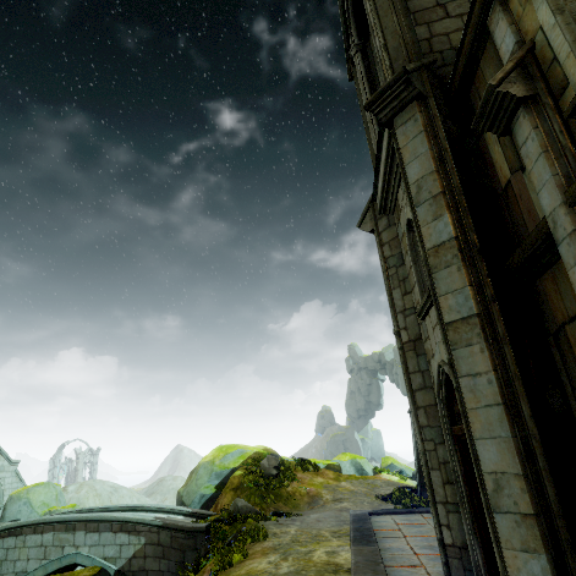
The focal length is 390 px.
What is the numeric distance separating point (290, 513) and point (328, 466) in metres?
10.3

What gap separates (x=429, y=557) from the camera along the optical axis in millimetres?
9691

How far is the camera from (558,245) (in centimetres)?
479

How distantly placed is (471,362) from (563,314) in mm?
1223

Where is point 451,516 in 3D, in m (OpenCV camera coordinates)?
(3.20, 4.57, 8.00)

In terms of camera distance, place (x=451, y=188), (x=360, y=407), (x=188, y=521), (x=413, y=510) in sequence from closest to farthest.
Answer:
(x=451, y=188) → (x=413, y=510) → (x=188, y=521) → (x=360, y=407)

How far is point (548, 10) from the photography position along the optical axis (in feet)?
15.9

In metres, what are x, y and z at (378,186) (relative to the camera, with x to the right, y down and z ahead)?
(2.25, -2.58, 10.49)

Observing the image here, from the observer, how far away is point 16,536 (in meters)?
16.2

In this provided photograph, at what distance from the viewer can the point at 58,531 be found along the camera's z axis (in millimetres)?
16107

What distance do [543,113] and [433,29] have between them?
15.0 ft

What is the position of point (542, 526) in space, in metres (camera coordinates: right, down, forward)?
(2.85, 2.72, 4.67)

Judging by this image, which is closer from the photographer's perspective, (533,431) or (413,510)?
(533,431)

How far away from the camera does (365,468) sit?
30656 millimetres

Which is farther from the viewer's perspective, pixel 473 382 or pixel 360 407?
pixel 360 407

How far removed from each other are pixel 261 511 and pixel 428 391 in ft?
39.6

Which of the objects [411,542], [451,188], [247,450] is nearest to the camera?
[451,188]

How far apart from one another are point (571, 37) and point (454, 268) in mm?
2811

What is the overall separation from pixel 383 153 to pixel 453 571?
344 inches

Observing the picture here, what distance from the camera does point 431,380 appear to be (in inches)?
349

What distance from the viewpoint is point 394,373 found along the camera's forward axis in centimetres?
7125

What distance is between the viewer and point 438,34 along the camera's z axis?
8259mm

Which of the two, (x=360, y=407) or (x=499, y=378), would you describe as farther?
(x=360, y=407)
